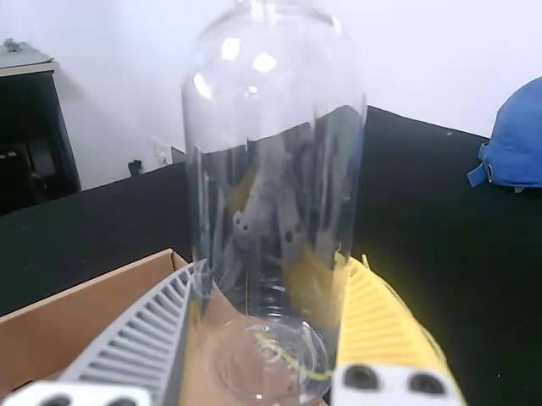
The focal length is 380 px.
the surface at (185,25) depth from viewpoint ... 47.1 in.
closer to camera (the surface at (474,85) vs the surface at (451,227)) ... The surface at (451,227).
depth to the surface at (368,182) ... 18.7 in.
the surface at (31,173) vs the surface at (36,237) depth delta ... 52.5 in.
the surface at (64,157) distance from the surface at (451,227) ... 71.8 in.
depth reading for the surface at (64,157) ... 71.4 in.
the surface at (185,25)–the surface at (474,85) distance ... 35.9 in.
